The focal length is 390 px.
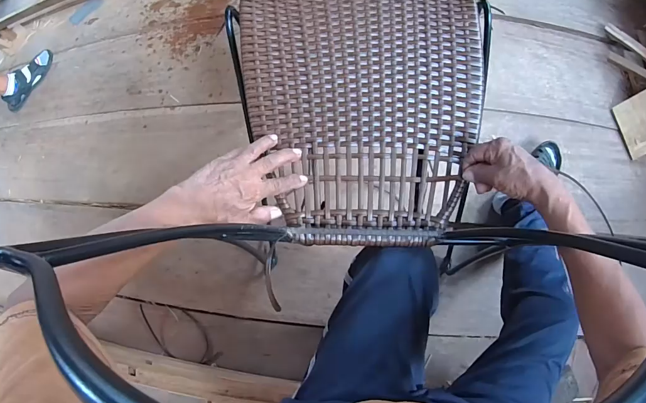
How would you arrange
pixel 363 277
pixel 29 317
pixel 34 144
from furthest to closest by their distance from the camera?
pixel 34 144
pixel 363 277
pixel 29 317

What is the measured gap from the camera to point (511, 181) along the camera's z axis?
410 millimetres

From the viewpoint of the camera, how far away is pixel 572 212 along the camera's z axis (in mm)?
356

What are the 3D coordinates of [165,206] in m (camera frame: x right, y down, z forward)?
(-0.177, 0.005, 0.412)

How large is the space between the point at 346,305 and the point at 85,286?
331 millimetres

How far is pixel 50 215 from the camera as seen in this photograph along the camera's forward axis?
3.394 ft

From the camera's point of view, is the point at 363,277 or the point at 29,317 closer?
the point at 29,317

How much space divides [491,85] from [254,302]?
0.870 m

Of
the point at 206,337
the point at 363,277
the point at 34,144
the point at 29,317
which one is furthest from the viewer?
the point at 34,144

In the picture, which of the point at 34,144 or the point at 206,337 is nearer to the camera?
the point at 206,337

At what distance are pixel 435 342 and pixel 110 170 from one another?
1.035 m

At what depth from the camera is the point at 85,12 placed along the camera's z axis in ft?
3.947

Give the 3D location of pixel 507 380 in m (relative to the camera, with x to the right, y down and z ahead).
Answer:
(0.292, 0.259, 0.490)

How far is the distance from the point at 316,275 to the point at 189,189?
0.535 meters

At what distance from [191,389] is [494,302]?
748 millimetres

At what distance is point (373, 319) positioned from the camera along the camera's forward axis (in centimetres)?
45.0

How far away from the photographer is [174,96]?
1072 mm

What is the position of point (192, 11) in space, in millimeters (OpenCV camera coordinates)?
(-406, -647, 1125)

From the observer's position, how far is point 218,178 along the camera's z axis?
0.456m

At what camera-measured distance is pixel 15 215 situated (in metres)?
1.049

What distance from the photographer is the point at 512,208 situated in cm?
82.0

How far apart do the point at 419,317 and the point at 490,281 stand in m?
0.522

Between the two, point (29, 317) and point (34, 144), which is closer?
point (29, 317)
